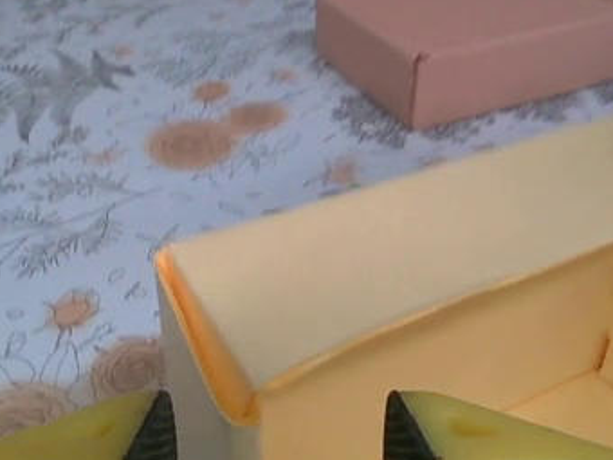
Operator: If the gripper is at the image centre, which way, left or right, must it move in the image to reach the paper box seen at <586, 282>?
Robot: right
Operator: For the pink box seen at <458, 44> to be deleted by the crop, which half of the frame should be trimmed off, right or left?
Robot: right
